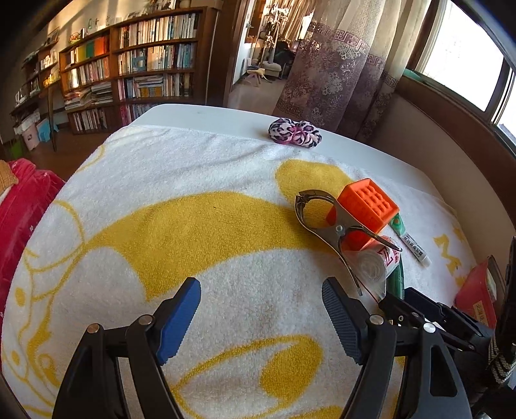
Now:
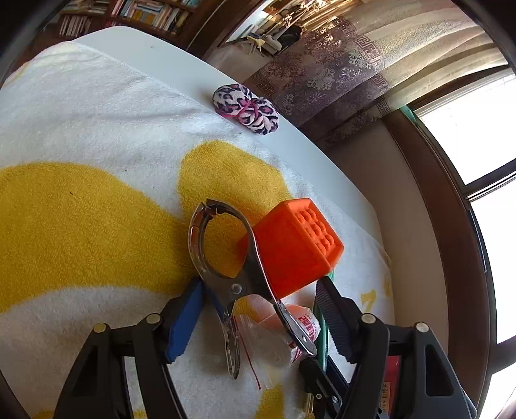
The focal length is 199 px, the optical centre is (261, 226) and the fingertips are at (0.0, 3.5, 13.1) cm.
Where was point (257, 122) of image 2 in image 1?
[307, 139]
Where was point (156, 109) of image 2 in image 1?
[239, 152]
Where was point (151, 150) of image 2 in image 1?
[252, 175]
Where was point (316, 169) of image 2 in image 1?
[363, 157]
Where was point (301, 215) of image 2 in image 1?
[361, 191]
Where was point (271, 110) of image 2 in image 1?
[312, 127]
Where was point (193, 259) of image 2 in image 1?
[306, 227]
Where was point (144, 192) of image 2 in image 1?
[262, 198]
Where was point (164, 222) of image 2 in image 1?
[281, 211]
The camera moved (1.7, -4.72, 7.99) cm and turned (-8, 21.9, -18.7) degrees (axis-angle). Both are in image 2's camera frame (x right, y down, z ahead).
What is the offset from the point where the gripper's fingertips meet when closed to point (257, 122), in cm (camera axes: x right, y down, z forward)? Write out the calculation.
In image 1: (307, 139)
Lens distortion: too large to triangulate
Depth ≈ 21.8 cm
Right of the camera ≈ -0.5 cm
Down from the camera ≈ -12.7 cm
Offset = (right, down, depth) - fingertips = (-0.5, -12.7, 21.8) - (0.0, 3.5, 13.1) = (-0.5, -16.2, 8.7) cm
Would the fingertips close on that exact spot? no
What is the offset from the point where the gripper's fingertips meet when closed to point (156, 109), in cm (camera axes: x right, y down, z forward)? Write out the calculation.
In image 1: (239, 152)
Lens distortion: too large to triangulate
Depth ≈ 14.4 cm
Right of the camera ≈ -9.8 cm
Down from the camera ≈ -11.0 cm
Offset = (right, down, depth) - fingertips = (-9.8, -11.0, 14.4) - (0.0, 3.5, 13.1) = (-9.8, -14.5, 1.3) cm
Would the fingertips close on that exact spot? no
